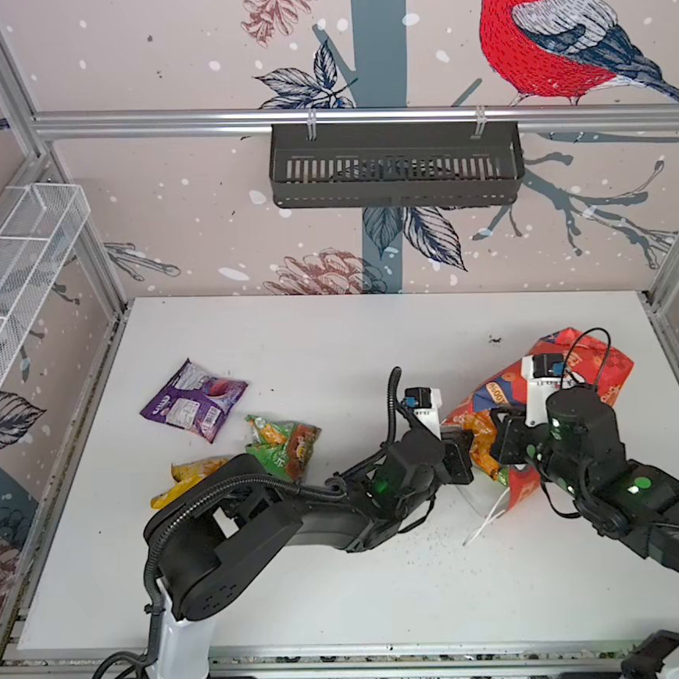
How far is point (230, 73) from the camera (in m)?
0.91
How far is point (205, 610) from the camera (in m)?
0.49
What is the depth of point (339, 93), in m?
0.94
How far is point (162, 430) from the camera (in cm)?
102.1
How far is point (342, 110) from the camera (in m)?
0.95
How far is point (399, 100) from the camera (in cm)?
95.5
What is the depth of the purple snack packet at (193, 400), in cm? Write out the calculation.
Endpoints: (182, 427), (204, 373)
Real size ≈ 10.5 cm
Size in pixels = sqrt((204 - 182)^2 + (427 - 373)^2) = 58 px
Focal length ≈ 570 px
Distance from the camera = focal length * real size / size in pixels = 570 * 10.5 / 58 = 103.2 cm
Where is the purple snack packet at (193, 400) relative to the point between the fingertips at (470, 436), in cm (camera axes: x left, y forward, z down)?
47.0, 13.1, -4.4
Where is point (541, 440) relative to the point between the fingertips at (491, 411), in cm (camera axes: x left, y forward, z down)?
-3.0, -12.6, 2.1
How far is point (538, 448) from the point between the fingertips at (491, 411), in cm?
13.6
